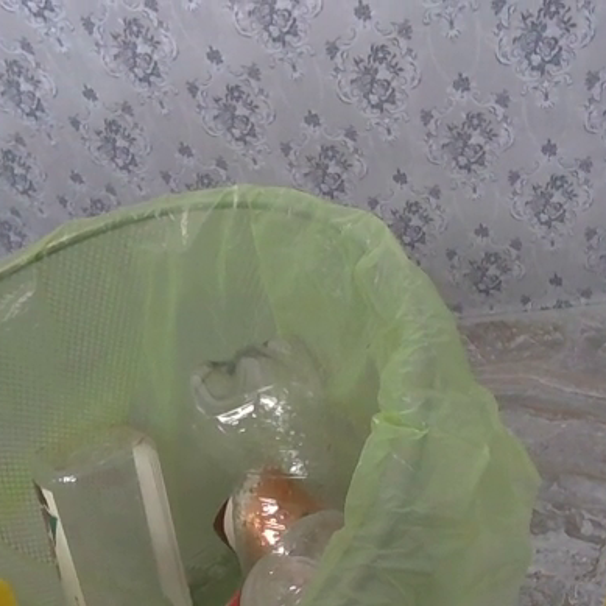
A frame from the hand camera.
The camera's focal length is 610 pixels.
If this photo were rotated 90 degrees clockwise, would the white label at pixel (64, 563) end up nearer the bottom or top? Top.
Seen from the wrist camera, should the robot steer its gripper right or left to retreat from the white label at pixel (64, 563)? Right.
